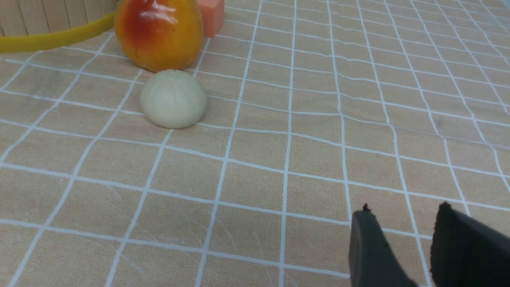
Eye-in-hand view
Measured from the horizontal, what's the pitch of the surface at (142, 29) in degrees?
73
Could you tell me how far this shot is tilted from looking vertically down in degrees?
47
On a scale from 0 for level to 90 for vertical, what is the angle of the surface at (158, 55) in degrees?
83
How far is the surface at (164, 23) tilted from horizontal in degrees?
60
